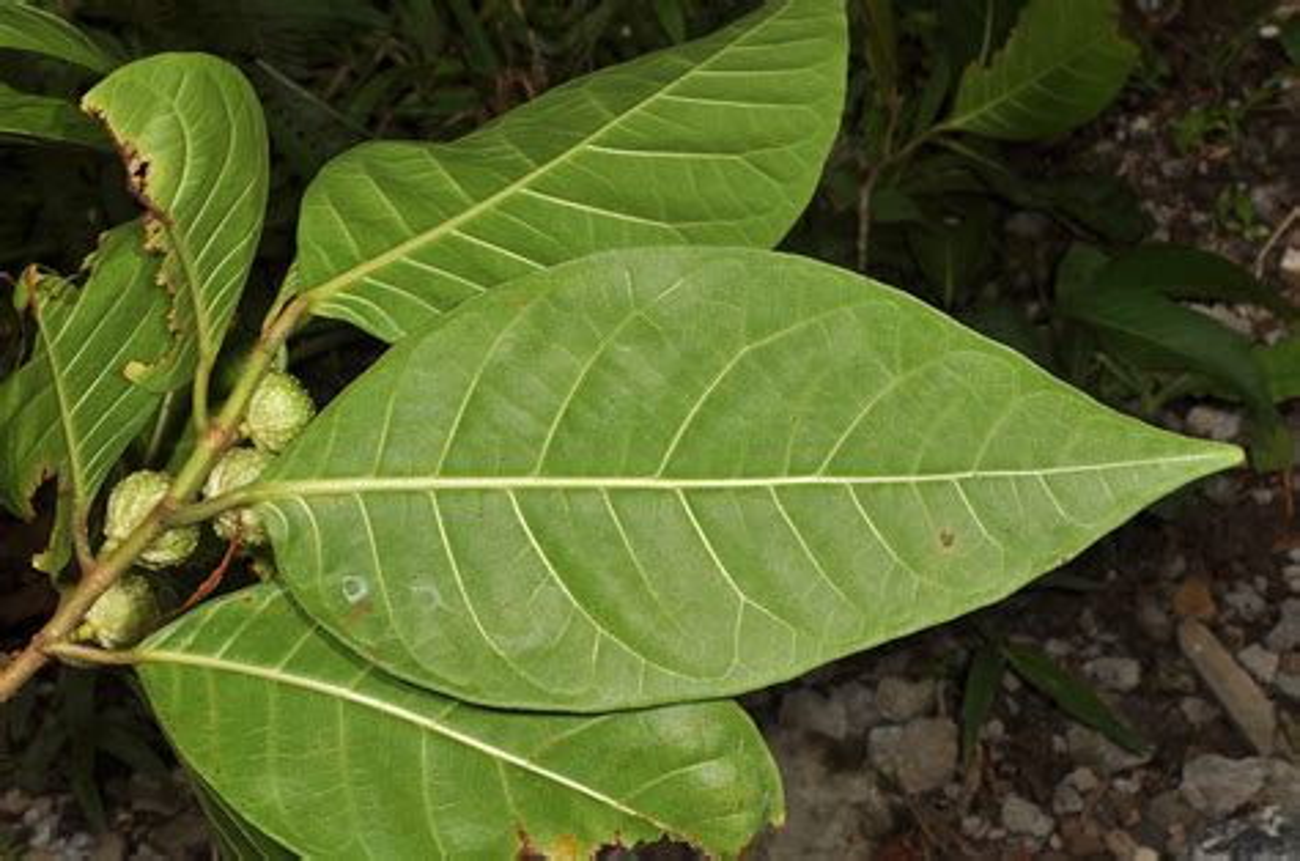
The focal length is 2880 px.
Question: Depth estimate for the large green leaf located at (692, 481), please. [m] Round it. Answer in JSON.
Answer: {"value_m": 0.46}

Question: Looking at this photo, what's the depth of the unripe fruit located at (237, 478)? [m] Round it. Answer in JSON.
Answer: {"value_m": 0.48}

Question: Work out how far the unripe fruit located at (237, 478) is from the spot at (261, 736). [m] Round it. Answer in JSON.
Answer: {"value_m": 0.04}

